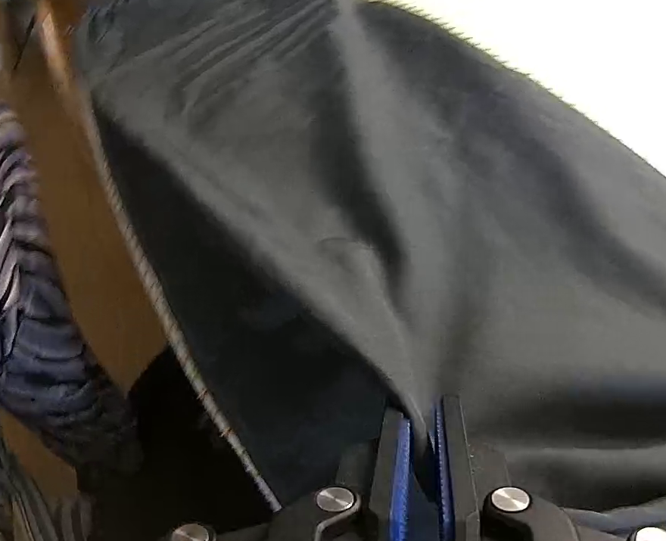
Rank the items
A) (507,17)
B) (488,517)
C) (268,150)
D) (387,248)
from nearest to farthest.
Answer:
(488,517)
(387,248)
(268,150)
(507,17)

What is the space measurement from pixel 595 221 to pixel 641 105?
0.139 m

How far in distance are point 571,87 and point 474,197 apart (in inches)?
5.53

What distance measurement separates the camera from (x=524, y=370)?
13.5 cm

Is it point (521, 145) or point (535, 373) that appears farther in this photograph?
point (521, 145)

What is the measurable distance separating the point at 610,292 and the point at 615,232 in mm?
30

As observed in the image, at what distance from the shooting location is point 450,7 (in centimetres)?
31.7

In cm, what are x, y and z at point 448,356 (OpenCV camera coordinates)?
(3.7, 2.7, 14.4)

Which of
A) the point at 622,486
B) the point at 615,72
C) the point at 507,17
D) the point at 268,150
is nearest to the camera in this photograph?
the point at 622,486

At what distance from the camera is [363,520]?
0.244 feet

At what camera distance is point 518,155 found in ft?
0.634

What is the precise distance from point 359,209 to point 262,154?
59mm

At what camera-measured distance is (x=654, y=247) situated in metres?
0.164

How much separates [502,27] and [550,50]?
1.66 inches

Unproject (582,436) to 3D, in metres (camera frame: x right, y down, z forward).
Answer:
(0.079, 0.054, 0.127)

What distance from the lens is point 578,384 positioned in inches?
5.13

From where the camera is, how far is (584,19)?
298 mm

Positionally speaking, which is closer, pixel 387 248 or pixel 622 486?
pixel 622 486

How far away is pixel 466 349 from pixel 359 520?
8.2 centimetres

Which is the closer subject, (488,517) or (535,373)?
(488,517)

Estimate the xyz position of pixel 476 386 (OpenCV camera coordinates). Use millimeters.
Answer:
(44, 36, 137)

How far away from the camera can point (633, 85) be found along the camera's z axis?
24.9 centimetres

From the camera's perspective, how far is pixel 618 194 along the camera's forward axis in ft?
0.591
